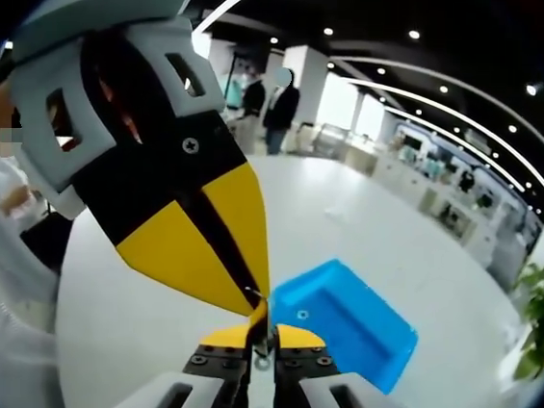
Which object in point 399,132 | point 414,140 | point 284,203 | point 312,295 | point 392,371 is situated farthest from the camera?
point 399,132

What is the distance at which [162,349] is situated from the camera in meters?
0.15

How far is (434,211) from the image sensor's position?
2.96 m

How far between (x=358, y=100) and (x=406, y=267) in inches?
205.70

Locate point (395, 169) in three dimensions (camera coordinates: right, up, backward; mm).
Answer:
(1533, 455, -2184)

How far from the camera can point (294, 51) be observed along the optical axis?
9.969 feet

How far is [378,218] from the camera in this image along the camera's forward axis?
0.57m

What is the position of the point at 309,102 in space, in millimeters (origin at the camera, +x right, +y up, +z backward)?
(719, 1933, -3476)

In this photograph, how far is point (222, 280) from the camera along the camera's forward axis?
0.06 metres

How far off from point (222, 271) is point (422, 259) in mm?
571

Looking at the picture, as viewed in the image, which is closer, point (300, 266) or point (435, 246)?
point (300, 266)

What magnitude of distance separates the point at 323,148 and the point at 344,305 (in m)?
2.59

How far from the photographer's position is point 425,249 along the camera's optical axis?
0.47m

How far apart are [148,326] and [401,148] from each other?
5062mm

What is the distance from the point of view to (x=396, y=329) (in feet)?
0.61

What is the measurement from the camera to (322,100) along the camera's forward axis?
11.816 feet

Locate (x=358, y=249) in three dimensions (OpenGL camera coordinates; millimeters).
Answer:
(186, -94, -400)

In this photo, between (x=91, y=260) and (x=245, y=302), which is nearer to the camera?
(x=245, y=302)

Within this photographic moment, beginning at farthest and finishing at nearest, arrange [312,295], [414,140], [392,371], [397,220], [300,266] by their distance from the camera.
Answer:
[414,140], [397,220], [300,266], [312,295], [392,371]

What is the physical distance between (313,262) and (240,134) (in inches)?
84.16

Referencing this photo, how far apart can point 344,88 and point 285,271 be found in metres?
4.96

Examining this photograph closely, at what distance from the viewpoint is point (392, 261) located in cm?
38.8

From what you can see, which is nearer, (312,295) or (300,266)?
(312,295)
